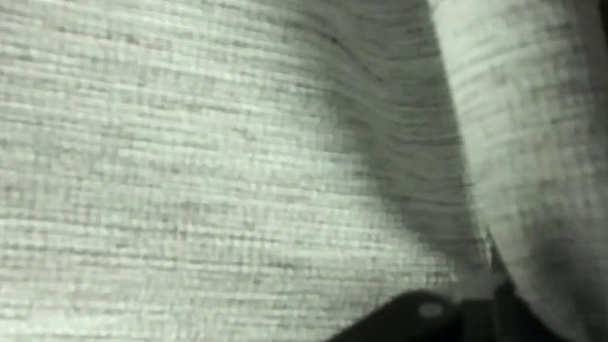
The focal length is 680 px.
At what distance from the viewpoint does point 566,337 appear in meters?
0.104

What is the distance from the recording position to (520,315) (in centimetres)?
11.4

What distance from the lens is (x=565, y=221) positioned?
112 millimetres

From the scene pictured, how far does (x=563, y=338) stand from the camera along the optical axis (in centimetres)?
10.2

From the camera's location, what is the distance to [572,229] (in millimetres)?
112
